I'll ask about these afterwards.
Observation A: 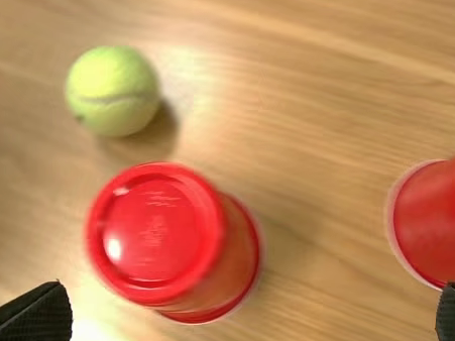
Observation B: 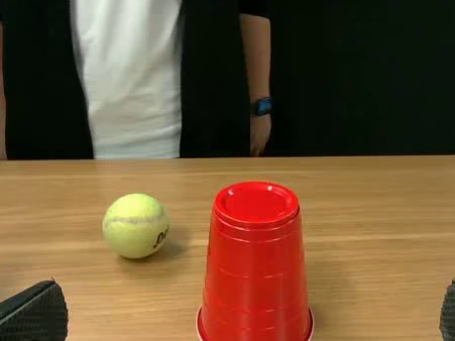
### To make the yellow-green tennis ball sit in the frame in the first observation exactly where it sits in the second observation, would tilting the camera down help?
no

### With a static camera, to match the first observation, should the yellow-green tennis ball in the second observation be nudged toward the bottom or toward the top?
toward the top

